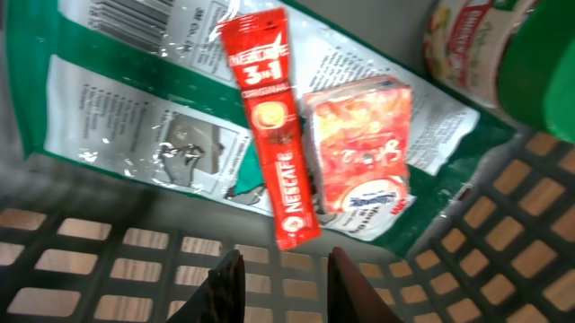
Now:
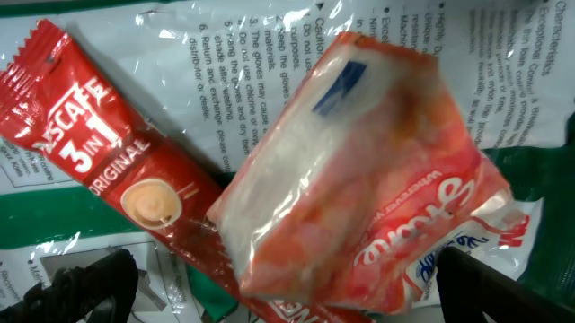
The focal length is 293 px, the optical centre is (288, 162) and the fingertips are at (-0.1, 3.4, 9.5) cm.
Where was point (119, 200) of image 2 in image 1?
[257, 105]
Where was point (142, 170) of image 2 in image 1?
[280, 97]
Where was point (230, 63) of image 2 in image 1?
[338, 69]
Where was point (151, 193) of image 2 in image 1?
[275, 109]
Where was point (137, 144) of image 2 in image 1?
[286, 84]
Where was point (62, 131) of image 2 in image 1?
[255, 59]
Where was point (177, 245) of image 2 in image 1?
[262, 140]
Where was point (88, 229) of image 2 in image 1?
[209, 108]
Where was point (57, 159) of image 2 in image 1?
[238, 69]
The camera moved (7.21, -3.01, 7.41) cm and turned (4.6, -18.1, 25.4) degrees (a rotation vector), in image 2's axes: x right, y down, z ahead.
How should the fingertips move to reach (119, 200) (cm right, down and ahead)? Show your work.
Same point in image 1: (257, 105)
Lens distortion: small
With the camera's turn undone = (257, 105) rotated by (-4.6, 18.1, -25.4) degrees = (331, 127)
Parallax in x = 331 - 119 = 212 px
Pixels from centre = 331 - 288 = 43 px
Depth = (focal length * move right - pixels from centre * move ahead) / parallax = (293 * 7.21 - 43 * 7.41) / 212 = (2112.53 - 318.63) / 212 = 1793.9 / 212 = 8.5 cm
Right of the camera = (x - centre x) * depth / focal length = (119 - 288) * 8.5 / 293 = -4.9 cm
Down from the camera = (y - centre y) * depth / focal length = (200 - 162) * 8.5 / 293 = 1.1 cm
From the fingertips = (right, down, depth) - fingertips = (-4.9, 1.1, 8.5) - (-0.1, 3.4, 9.5) = (-4.8, -2.3, -1.0) cm
Between the fingers? no
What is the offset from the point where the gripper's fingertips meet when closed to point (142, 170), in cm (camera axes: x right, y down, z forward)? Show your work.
Same point in image 1: (280, 97)
Lens distortion: small
With the camera's turn undone = (280, 97) rotated by (-4.6, 18.1, -25.4) degrees = (348, 109)
Parallax in x = 348 - 142 = 206 px
Pixels from centre = 348 - 288 = 60 px
Depth = (focal length * move right - pixels from centre * move ahead) / parallax = (293 * 7.21 - 60 * 7.41) / 206 = (2112.53 - 444.6) / 206 = 1667.93 / 206 = 8.1 cm
Right of the camera = (x - centre x) * depth / focal length = (142 - 288) * 8.1 / 293 = -4.0 cm
Down from the camera = (y - centre y) * depth / focal length = (170 - 162) * 8.1 / 293 = 0.2 cm
From the fingertips = (right, down, depth) - fingertips = (-4.0, 0.2, 8.1) - (-0.1, 3.4, 9.5) = (-3.9, -3.2, -1.4) cm
Between the fingers? no
